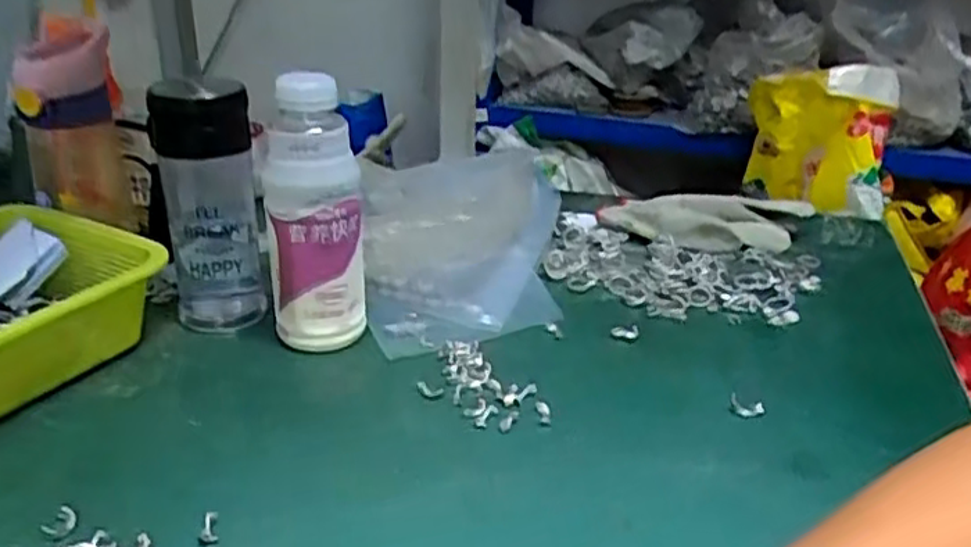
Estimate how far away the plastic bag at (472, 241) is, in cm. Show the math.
Endpoints: (437, 161), (435, 350)
Physical size ~ 17.3 cm
Size in pixels = sqrt((437 - 435)**2 + (350 - 161)**2) = 189 px
Focal length ~ 820 px
Depth = focal length * physical size / size in pixels = 820 * 17.3 / 189 = 75.1 cm
